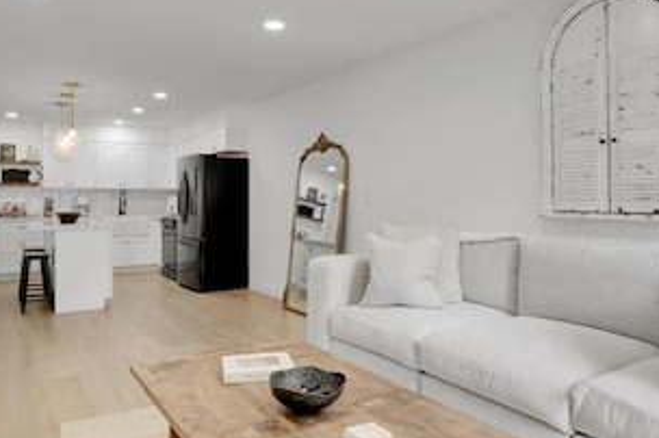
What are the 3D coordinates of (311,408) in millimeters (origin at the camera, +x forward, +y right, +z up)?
(1657, -58, -573)

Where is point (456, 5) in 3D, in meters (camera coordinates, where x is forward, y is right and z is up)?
(3.21, 0.77, 1.32)

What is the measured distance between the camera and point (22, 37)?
3.73 metres

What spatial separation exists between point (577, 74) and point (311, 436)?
2.41 metres

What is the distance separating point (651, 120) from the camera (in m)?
2.64

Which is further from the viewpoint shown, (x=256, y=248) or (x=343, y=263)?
(x=256, y=248)

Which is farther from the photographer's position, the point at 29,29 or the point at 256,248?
the point at 256,248

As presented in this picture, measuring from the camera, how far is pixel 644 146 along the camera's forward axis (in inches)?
104

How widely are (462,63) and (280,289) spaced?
3304mm

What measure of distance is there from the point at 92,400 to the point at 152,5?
2320 mm

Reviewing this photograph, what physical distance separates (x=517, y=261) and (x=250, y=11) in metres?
2.22

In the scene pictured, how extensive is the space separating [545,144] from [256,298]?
3.81 m

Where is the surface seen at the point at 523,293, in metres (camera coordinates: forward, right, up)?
(2.93, 1.05, -0.40)

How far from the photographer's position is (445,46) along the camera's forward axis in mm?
3778

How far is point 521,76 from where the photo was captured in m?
3.27

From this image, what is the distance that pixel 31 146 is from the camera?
25.8 ft

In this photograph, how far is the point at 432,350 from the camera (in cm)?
253

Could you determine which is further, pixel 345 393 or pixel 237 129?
pixel 237 129

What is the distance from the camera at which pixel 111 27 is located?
11.6ft

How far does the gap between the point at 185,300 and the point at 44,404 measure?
117 inches

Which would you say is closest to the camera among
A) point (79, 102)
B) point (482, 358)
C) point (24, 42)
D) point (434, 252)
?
point (482, 358)

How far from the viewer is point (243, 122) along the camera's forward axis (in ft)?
21.7

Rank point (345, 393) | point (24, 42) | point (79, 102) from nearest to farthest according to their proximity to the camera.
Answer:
point (345, 393)
point (24, 42)
point (79, 102)
